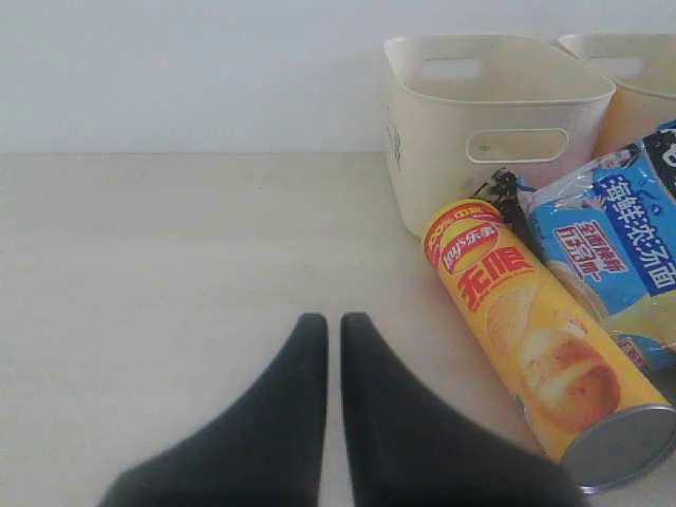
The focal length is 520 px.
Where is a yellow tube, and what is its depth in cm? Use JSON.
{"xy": [540, 350], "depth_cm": 30.6}
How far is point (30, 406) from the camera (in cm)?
35.0
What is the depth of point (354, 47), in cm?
62.3
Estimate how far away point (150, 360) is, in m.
0.38
